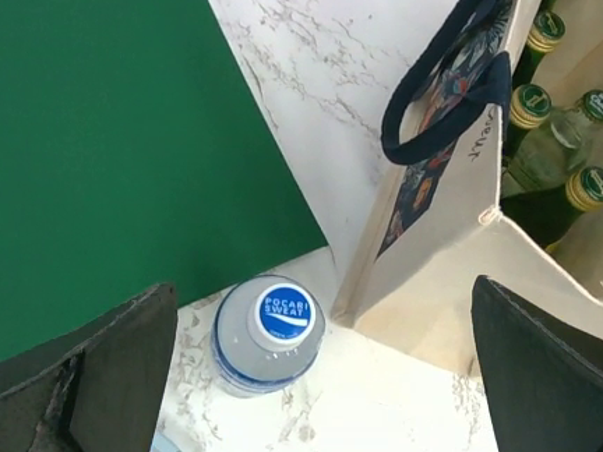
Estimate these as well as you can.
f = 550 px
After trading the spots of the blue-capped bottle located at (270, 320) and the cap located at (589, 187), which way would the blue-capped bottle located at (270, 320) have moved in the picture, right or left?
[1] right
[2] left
1
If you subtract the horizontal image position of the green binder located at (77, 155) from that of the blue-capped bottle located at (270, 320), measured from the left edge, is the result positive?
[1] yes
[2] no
1
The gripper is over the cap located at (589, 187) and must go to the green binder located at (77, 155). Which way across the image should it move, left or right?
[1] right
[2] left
2
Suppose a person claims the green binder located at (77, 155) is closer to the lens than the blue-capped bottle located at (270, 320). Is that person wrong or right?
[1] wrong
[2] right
1
